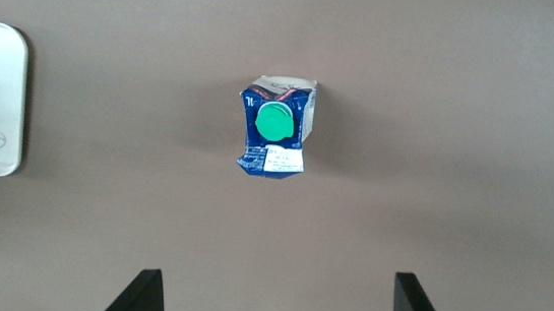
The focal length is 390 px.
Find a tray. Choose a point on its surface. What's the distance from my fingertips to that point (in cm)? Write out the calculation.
Where the fingertips would meet: pixel (282, 282), depth: about 16.4 cm
Tray: pixel (1, 101), depth: about 54.5 cm
Forward = object depth - fingertip depth = 54.5 - 16.4 = 38.1 cm
Right of the fingertips: about -41.9 cm
Down from the fingertips: about -11.3 cm
Total distance = sqrt(forward^2 + right^2 + down^2) = sqrt(38.1^2 + (-41.9)^2 + (-11.3)^2) = 57.7 cm
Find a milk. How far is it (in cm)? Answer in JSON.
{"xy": [275, 129], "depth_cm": 34.1}
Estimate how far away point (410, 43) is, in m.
0.51
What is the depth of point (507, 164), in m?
0.54
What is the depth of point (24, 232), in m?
0.60
